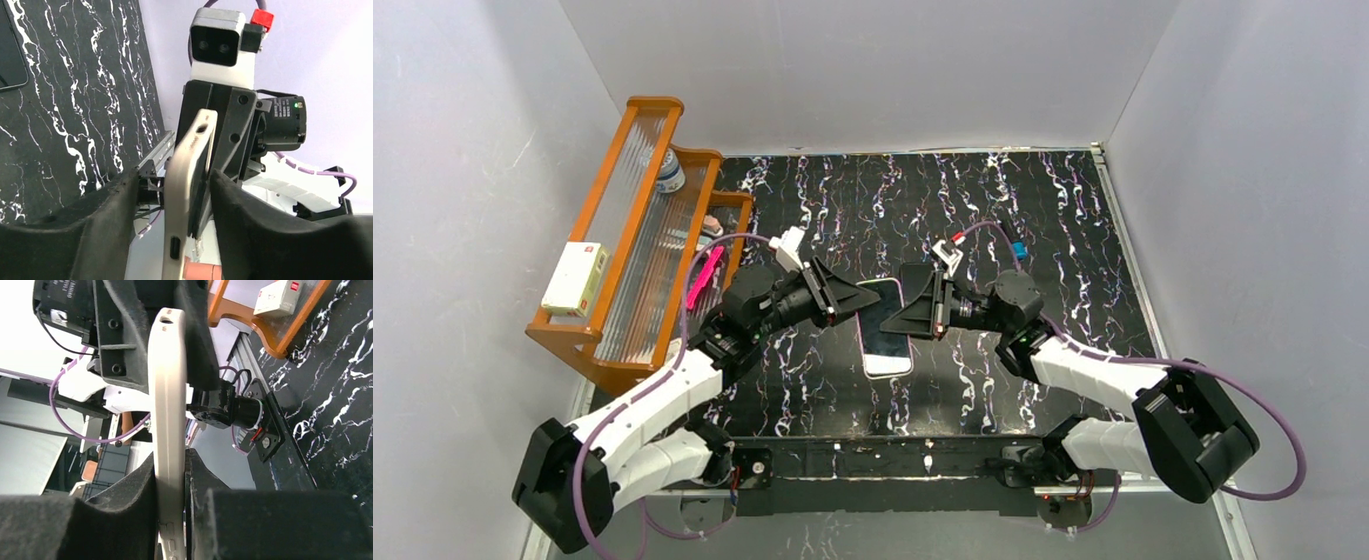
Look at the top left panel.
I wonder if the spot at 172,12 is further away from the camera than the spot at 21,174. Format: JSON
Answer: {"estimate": true}
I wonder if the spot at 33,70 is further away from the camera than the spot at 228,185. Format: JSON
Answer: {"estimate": true}
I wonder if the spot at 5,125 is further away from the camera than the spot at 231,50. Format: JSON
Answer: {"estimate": true}
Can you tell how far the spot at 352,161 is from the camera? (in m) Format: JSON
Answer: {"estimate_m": 0.702}
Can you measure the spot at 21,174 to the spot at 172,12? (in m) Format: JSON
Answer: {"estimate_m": 0.555}
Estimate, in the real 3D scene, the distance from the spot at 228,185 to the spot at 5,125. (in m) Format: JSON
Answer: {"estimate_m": 0.287}
